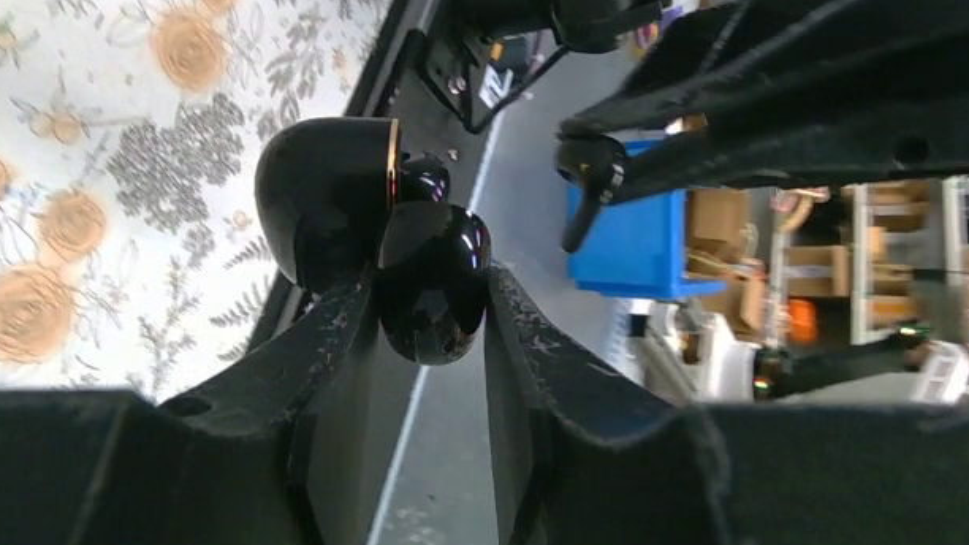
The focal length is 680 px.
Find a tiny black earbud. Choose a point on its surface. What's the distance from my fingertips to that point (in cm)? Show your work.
Where the fingertips would meet: at (428, 281), depth ~ 14.9 cm
Tiny black earbud: at (433, 266), depth ~ 12.2 cm
Ahead = object depth - fingertip depth = 12.2 - 14.9 = -2.7 cm
Right of the fingertips ~ 0.1 cm
Down from the fingertips ~ -0.6 cm
Distance = sqrt(ahead**2 + right**2 + down**2) = sqrt((-2.7)**2 + 0.1**2 + (-0.6)**2) = 2.8 cm
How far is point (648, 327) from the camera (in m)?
0.852
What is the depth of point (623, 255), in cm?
67.0
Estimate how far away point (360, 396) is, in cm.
10.9
